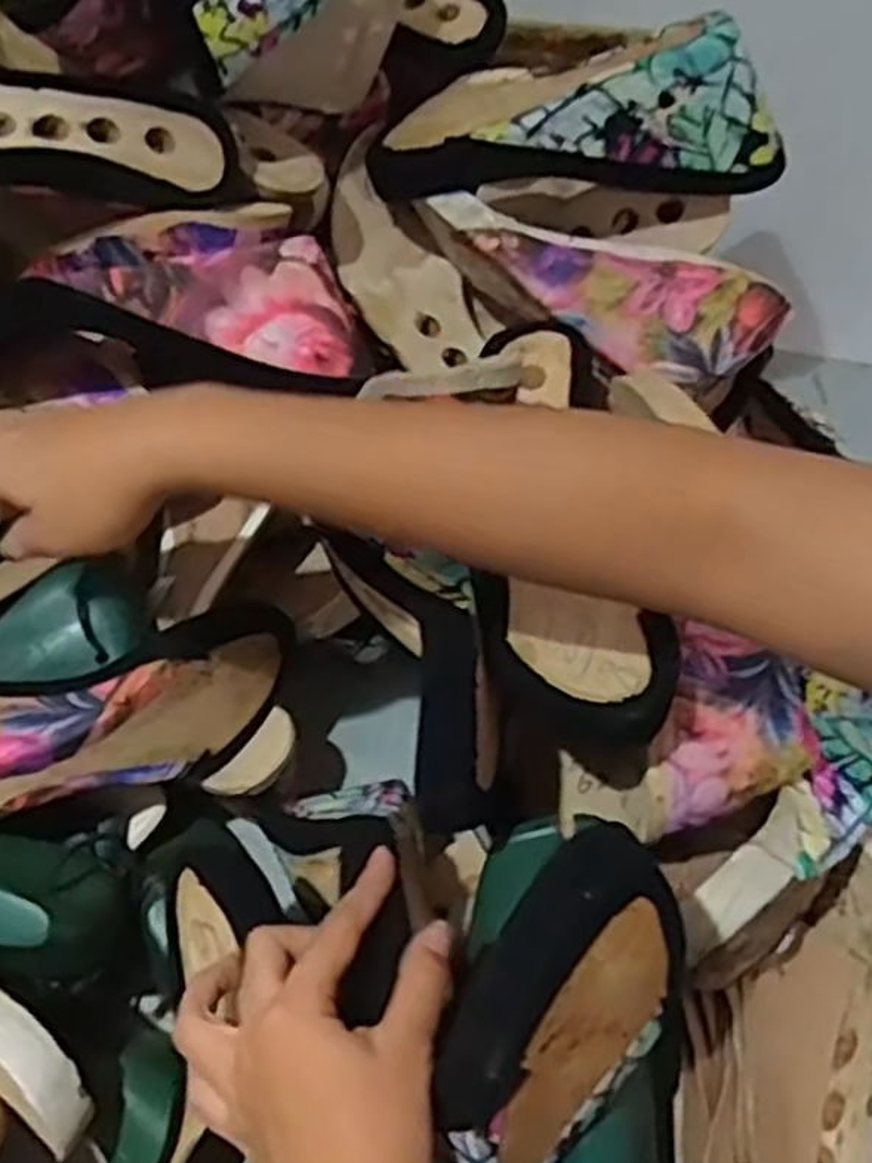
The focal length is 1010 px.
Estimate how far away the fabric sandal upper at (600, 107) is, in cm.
56.7
